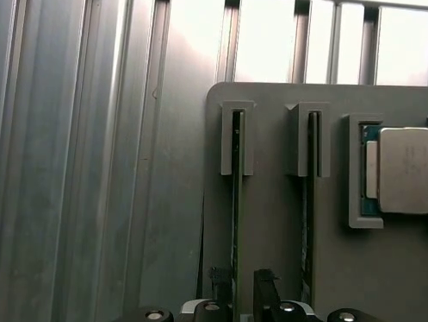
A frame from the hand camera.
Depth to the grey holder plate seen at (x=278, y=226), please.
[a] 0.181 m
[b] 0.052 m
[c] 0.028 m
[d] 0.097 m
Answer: a
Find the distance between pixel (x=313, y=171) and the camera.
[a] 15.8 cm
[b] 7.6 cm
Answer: a
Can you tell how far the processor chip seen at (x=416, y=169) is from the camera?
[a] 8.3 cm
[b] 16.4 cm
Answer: b
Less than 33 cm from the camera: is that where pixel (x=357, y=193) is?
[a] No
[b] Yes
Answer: b
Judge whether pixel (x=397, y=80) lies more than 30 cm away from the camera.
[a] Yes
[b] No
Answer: b
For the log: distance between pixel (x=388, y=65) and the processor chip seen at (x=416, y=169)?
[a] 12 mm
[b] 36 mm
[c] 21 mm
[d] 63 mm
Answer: d
